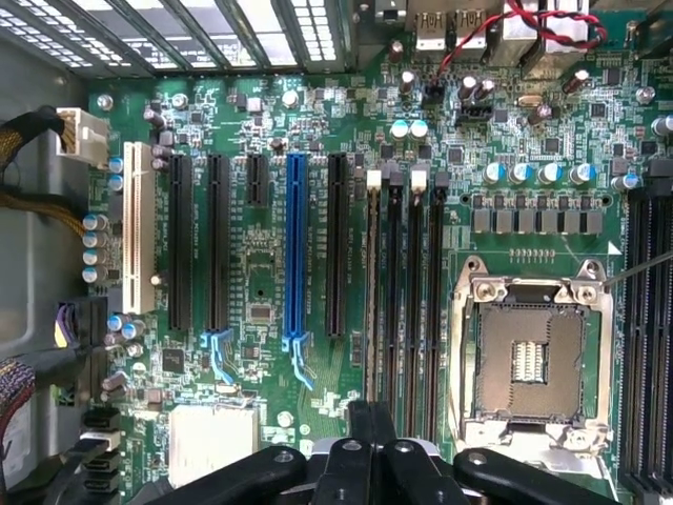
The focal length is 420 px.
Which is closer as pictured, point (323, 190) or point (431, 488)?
point (431, 488)

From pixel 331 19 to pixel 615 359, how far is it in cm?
20.3

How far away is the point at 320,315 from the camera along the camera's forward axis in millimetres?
214

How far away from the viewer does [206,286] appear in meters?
0.215

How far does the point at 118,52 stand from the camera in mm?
192

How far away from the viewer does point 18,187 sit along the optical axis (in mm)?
180

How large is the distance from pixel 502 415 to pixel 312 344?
10.1 cm

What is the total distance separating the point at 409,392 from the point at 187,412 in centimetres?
11.4

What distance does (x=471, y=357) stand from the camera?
0.206 metres

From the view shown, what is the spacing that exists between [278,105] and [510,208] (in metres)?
0.128

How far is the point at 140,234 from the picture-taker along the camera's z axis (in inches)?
8.12

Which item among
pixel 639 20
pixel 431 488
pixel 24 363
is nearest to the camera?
pixel 431 488

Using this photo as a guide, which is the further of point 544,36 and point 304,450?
point 304,450

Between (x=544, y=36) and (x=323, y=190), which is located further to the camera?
(x=323, y=190)

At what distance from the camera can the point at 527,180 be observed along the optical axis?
0.663ft

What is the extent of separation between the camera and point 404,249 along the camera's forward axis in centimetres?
20.8

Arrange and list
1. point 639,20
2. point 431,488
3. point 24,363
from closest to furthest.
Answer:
point 431,488 → point 24,363 → point 639,20

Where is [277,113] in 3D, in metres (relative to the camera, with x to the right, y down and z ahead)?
(-0.030, -0.074, 0.213)

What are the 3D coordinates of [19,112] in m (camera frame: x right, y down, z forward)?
(-0.146, -0.067, 0.189)

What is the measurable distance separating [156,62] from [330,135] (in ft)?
0.308

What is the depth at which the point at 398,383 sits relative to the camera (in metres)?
0.208

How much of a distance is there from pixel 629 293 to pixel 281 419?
0.184 meters

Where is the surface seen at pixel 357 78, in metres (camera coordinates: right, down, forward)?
(0.011, -0.091, 0.209)
